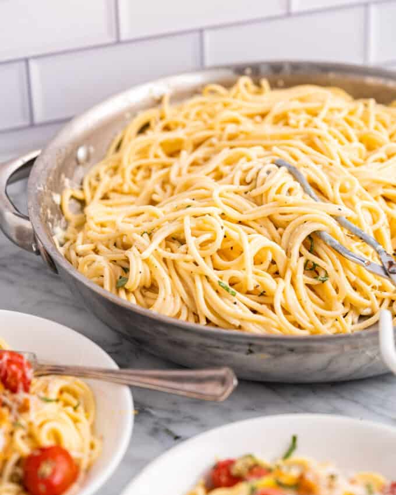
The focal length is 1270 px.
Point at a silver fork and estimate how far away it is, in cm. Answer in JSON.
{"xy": [152, 378], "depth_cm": 81.0}
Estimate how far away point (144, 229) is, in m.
0.959
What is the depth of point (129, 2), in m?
1.203
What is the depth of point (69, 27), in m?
1.185
